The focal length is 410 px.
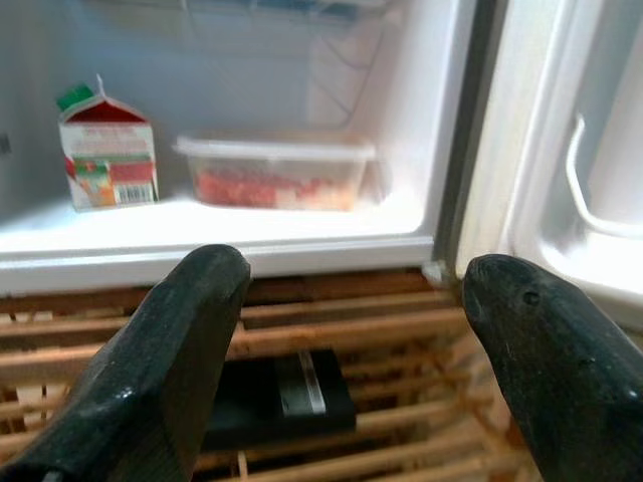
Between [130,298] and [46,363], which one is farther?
[130,298]

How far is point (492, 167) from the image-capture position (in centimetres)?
28.2

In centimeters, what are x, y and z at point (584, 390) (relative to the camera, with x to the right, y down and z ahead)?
(3.9, 2.3, 6.1)

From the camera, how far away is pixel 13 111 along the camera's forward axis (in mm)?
356

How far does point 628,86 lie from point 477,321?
0.216 meters

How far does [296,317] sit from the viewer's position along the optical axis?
0.975 feet

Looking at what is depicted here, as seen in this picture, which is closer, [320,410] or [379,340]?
[379,340]

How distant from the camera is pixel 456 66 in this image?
1.026ft

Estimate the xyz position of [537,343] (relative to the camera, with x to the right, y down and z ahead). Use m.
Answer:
(0.038, 0.019, 0.072)

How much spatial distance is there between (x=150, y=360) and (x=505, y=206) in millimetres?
262

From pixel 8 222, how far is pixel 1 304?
7.0 centimetres

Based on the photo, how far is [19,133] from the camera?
1.189 ft

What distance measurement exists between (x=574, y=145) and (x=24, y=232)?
37.0cm

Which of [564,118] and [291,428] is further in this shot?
[291,428]

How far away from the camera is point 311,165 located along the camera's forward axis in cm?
36.4

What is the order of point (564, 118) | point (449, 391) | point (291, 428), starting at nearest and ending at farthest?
1. point (564, 118)
2. point (291, 428)
3. point (449, 391)

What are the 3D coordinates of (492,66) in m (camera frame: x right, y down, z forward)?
(0.114, -0.114, 0.277)

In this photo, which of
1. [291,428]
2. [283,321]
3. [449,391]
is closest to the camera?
[283,321]

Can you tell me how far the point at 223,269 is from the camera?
0.284ft

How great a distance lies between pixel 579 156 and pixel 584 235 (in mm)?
45

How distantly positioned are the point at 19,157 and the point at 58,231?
0.106 metres

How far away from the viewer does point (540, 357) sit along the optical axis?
0.072 meters

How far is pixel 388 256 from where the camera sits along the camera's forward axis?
13.85 inches
